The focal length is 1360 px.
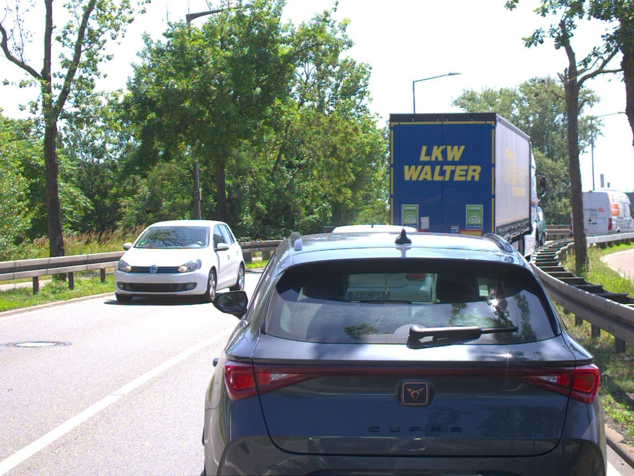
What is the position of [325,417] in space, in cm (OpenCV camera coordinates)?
(3, 67, 509)

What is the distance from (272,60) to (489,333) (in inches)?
1358

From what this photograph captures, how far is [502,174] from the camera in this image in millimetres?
31936

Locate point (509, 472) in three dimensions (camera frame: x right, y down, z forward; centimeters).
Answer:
(70, 84, 494)

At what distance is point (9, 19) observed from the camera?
27.0 m

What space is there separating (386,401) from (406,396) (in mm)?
78

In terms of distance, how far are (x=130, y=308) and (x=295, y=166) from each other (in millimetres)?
34034

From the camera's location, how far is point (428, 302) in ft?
16.9

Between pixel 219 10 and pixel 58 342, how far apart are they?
3199 centimetres

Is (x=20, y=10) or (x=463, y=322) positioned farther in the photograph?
(x=20, y=10)

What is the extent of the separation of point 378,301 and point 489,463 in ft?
2.45

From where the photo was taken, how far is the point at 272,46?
3935 centimetres

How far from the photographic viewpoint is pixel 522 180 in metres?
36.8

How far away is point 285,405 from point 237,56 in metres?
34.0

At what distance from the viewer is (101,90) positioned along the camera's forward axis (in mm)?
27028

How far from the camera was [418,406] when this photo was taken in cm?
499

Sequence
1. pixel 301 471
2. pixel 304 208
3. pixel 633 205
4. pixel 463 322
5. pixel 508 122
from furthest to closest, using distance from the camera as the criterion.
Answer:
1. pixel 633 205
2. pixel 304 208
3. pixel 508 122
4. pixel 463 322
5. pixel 301 471

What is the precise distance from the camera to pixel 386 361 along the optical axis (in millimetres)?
5086

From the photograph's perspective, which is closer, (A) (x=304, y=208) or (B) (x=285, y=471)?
(B) (x=285, y=471)

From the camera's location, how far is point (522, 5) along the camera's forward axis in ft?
48.3

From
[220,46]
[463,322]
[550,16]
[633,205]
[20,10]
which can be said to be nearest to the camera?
[463,322]

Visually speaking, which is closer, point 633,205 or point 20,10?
point 20,10

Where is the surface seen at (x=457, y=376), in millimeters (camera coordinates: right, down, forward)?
(518, 508, 5027)
